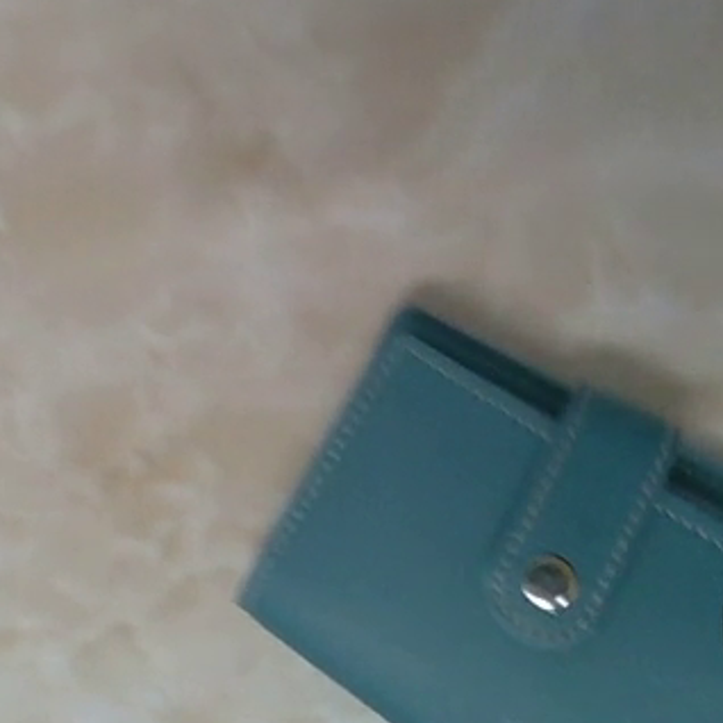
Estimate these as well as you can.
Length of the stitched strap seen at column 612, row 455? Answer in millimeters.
49 millimeters
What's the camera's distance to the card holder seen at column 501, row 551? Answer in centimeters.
17.3 centimeters
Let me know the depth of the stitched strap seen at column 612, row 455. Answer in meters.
0.169 meters
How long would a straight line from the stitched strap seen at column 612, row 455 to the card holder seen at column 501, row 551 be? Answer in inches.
1.1 inches
